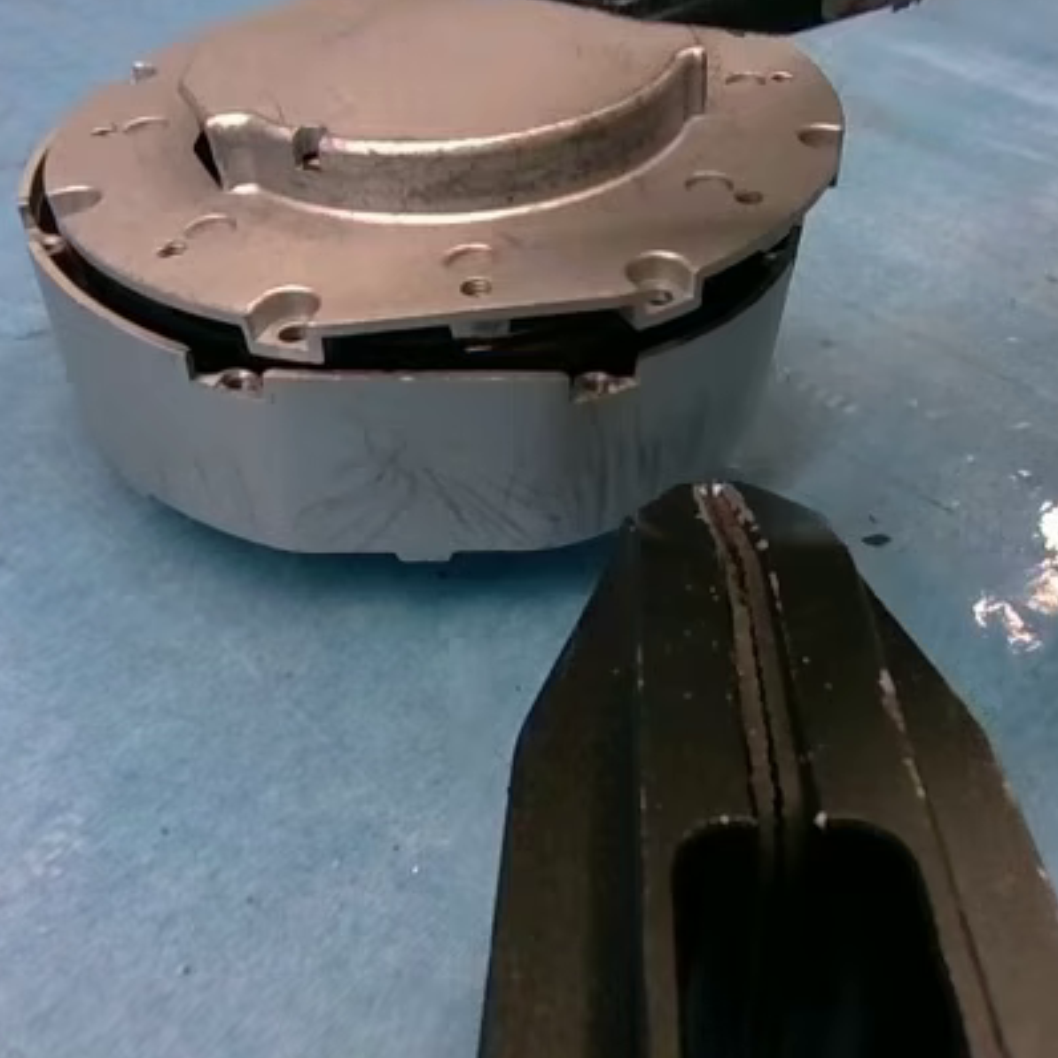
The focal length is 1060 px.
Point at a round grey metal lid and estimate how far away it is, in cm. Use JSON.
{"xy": [386, 152], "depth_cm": 11.0}
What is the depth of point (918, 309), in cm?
18.3
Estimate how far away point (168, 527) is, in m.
0.13
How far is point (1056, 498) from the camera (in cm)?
14.8
